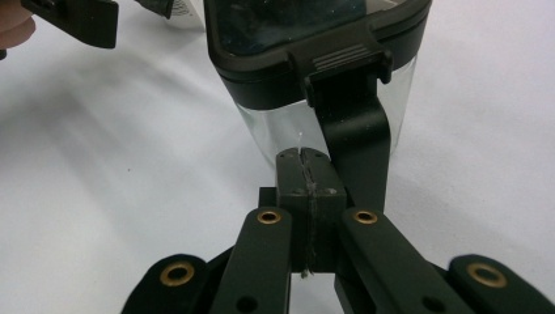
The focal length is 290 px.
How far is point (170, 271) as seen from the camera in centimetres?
5.5

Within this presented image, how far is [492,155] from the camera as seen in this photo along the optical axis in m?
0.14

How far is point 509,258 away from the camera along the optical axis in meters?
0.12

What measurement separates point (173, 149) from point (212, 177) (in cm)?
4.0

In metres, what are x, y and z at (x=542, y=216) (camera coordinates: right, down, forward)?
(0.115, 0.026, 0.122)

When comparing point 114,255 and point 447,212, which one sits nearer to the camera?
point 447,212

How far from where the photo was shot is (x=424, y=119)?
0.16m

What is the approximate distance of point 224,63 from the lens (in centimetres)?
10.0

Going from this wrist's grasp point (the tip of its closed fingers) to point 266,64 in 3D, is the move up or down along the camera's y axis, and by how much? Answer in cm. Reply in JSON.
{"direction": "up", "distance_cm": 3.7}

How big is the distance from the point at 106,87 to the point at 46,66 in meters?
0.11

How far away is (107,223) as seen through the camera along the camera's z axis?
176 millimetres

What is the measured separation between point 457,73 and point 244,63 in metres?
0.14

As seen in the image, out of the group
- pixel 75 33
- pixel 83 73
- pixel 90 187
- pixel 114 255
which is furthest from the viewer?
pixel 83 73

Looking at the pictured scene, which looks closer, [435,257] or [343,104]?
[343,104]

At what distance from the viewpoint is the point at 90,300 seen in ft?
0.50

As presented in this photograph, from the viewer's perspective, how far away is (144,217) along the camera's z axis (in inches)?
6.76

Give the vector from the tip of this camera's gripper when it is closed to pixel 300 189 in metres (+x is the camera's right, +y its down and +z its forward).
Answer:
(-0.002, 0.002, -0.035)

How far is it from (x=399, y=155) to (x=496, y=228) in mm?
53

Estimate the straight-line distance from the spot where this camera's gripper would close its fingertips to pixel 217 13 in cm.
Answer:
7.2

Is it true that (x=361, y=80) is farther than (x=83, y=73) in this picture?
No

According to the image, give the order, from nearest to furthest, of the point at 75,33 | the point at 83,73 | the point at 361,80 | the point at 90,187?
1. the point at 361,80
2. the point at 75,33
3. the point at 90,187
4. the point at 83,73

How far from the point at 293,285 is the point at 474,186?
9.8 centimetres

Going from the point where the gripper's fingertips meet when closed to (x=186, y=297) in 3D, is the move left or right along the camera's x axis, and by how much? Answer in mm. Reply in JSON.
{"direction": "left", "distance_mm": 25}

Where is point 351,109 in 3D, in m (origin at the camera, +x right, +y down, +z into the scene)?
(0.021, -0.013, 0.079)

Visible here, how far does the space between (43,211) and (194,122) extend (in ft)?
0.39

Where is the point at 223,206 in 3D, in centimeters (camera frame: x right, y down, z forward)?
(-3.1, 2.8, 16.3)

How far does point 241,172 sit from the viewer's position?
0.562 feet
